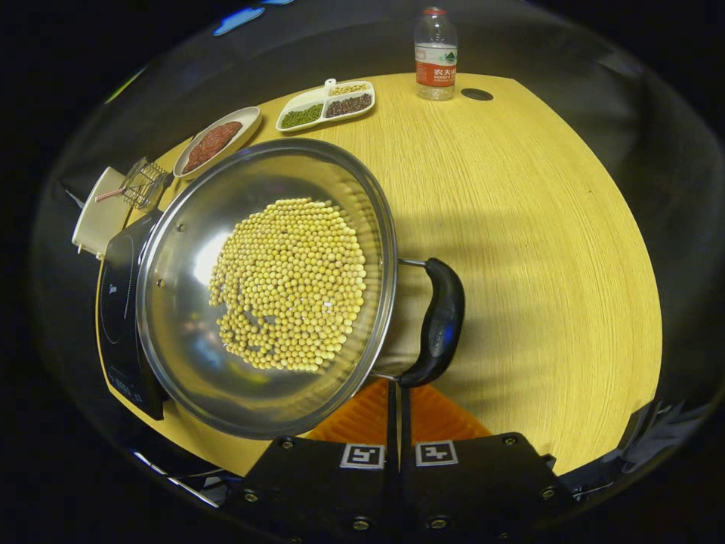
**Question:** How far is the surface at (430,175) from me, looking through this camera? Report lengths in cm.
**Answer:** 22.8cm

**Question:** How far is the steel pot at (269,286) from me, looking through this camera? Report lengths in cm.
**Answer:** 20.9cm

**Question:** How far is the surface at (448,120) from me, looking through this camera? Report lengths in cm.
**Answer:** 25.7cm

